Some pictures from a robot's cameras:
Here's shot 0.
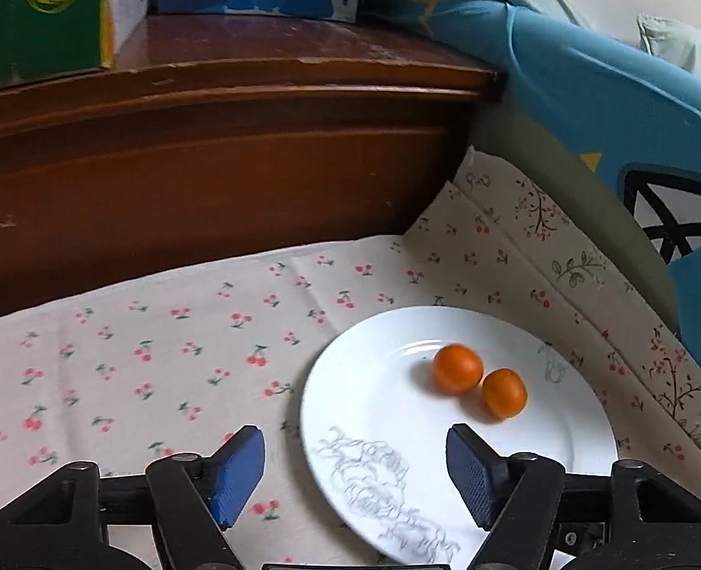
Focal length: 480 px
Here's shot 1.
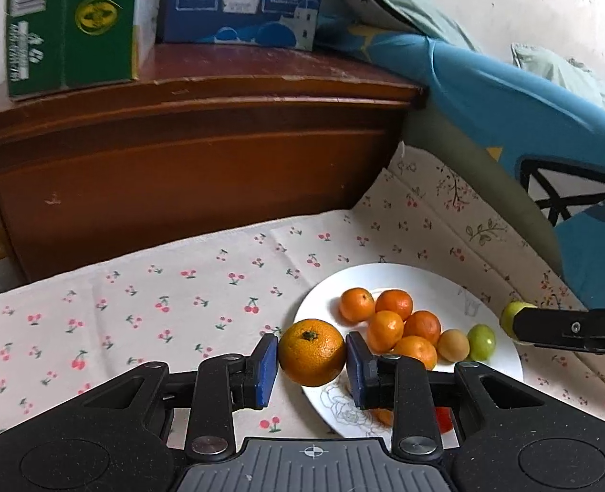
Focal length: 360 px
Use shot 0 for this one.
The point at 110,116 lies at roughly 28 centimeters from the camera.
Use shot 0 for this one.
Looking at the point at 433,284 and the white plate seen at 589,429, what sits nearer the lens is the white plate seen at 589,429.
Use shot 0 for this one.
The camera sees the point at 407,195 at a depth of 43 centimeters.
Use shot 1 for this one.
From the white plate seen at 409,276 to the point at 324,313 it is 11 centimeters.
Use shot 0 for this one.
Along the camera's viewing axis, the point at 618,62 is 27 centimeters out.
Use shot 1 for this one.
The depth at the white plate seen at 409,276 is 35 centimeters.
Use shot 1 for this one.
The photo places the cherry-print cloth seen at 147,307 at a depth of 28 centimeters.
